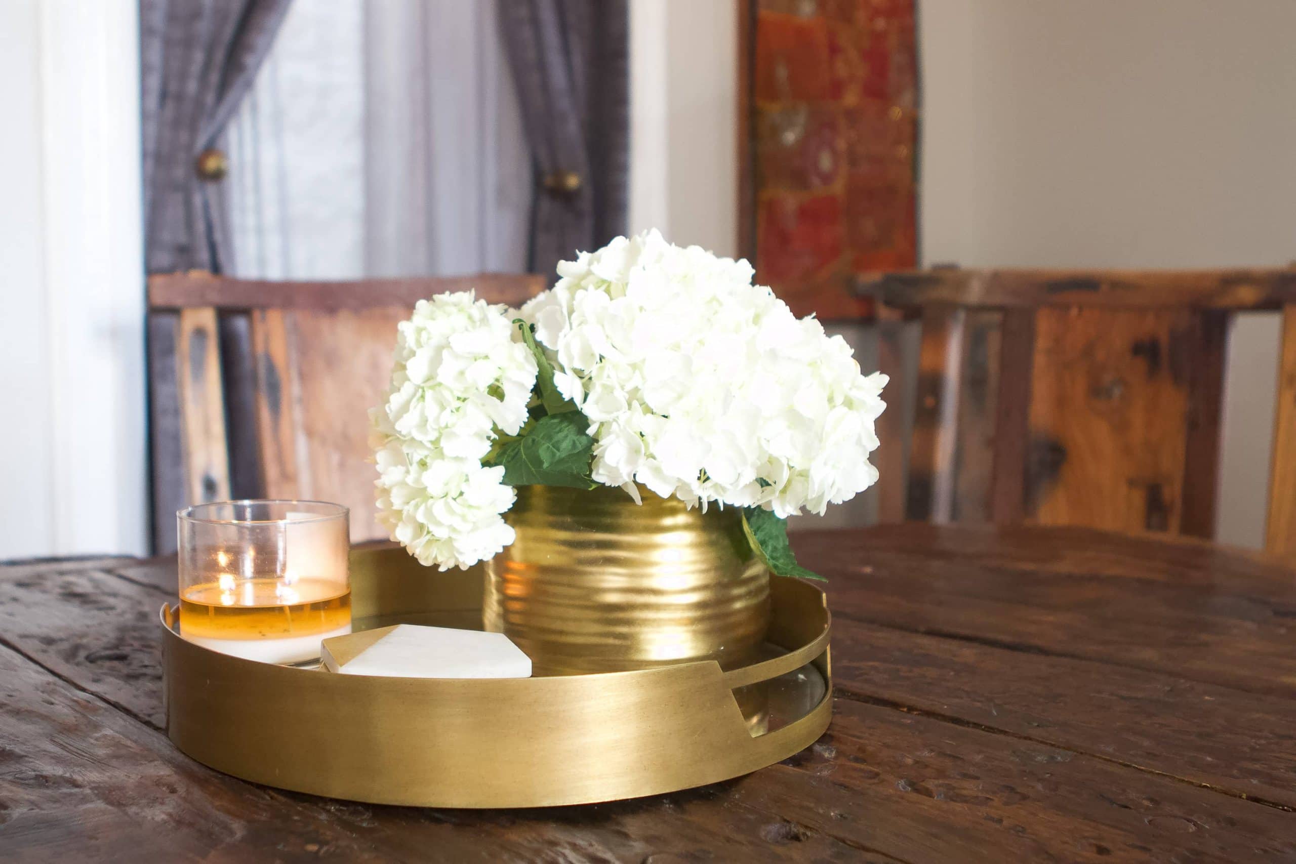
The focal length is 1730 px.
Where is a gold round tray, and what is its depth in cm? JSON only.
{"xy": [494, 714], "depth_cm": 86.3}
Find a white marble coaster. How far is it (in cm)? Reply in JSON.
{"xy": [425, 653], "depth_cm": 91.7}
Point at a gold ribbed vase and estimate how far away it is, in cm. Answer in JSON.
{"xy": [625, 582], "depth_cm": 95.0}
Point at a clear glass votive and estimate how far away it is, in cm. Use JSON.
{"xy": [265, 578], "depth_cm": 98.1}
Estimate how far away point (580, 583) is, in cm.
95.4
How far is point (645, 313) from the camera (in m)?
0.928
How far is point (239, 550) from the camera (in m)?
0.972
